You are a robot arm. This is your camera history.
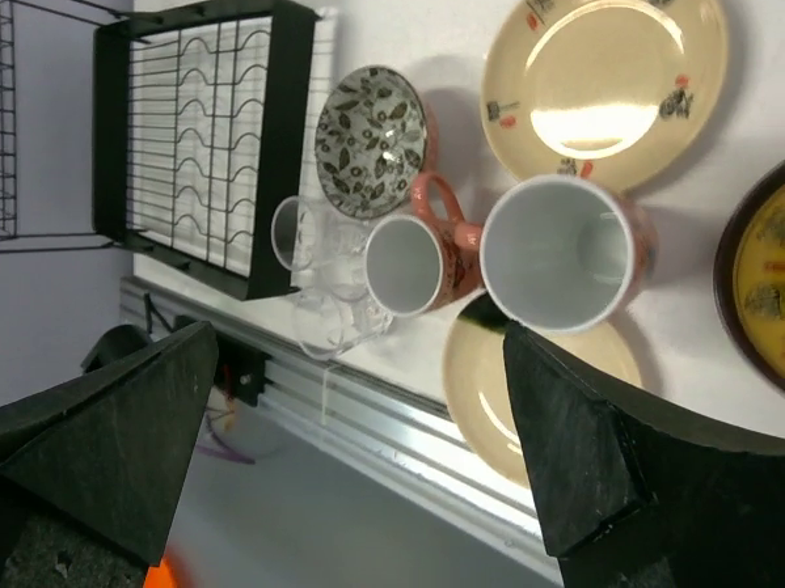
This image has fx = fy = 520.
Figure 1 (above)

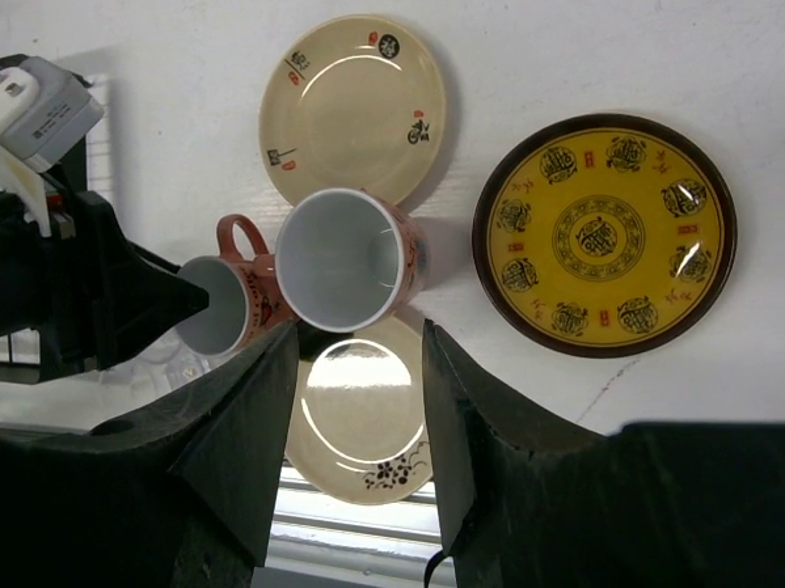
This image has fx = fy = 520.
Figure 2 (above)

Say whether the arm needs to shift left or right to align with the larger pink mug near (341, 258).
Relative to my fingers, the larger pink mug near (341, 258) is on my left.
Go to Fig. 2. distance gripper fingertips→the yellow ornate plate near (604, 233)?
The Euclidean distance from the gripper fingertips to the yellow ornate plate near (604, 233) is 24.0 cm.
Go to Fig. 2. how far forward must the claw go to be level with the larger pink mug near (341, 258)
Moving straight along its axis, the tool tip reaches the level of the larger pink mug near (341, 258) after 14.9 cm.
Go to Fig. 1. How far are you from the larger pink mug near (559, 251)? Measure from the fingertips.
The larger pink mug near (559, 251) lies roughly 22.1 cm from the fingertips.
